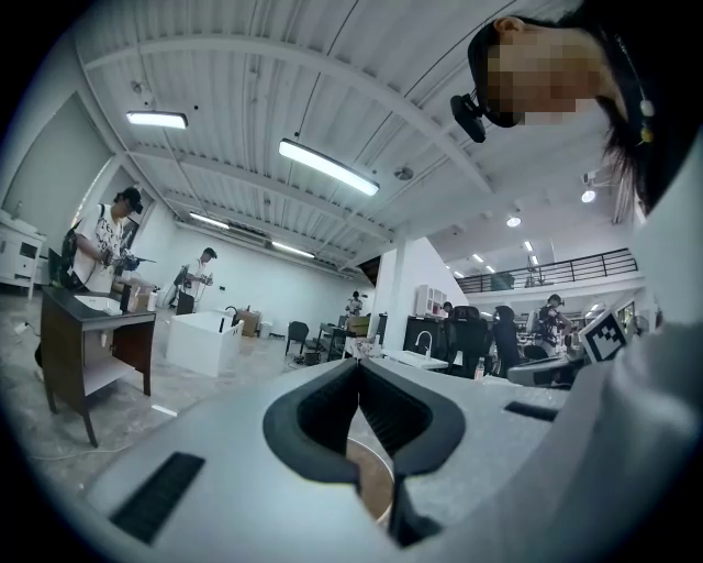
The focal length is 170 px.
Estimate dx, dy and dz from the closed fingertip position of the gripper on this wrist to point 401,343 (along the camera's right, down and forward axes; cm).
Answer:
(69.8, 90.3, 217.1)

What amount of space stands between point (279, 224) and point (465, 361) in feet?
13.617

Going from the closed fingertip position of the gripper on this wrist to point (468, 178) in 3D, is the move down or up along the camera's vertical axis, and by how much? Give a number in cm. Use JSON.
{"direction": "up", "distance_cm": 121.9}

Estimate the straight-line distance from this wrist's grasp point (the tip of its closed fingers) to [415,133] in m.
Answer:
1.912

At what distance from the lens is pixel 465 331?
4.963ft

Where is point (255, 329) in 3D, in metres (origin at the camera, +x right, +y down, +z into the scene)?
(-2.517, 1.314, 3.809)

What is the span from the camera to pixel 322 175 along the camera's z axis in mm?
2011

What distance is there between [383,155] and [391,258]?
218.7 cm

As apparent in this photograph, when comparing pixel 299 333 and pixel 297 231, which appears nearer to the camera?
pixel 299 333

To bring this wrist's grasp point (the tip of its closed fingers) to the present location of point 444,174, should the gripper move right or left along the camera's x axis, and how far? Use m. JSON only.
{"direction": "right", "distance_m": 1.043}

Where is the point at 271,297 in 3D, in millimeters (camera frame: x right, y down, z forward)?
(-2261, 531, 4321)

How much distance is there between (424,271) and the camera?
3.823 m

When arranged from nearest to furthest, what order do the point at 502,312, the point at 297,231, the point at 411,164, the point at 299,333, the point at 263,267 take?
the point at 502,312
the point at 411,164
the point at 299,333
the point at 297,231
the point at 263,267

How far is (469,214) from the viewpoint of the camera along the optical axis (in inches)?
69.01

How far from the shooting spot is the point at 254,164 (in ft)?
6.149

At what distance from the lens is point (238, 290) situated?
155.84 inches

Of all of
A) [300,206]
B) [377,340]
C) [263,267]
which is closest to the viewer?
[377,340]

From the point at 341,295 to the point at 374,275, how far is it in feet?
4.504

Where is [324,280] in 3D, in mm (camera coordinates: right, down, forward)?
(-869, 77, 4979)

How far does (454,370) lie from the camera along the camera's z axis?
1.473m

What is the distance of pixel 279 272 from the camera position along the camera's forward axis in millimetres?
4461

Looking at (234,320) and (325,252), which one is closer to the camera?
(234,320)

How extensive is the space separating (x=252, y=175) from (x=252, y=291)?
3.107 m

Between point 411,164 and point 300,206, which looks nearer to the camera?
point 411,164

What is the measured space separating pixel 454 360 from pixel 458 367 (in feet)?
0.326

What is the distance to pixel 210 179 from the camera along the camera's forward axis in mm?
2151

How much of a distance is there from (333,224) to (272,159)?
5.404 ft
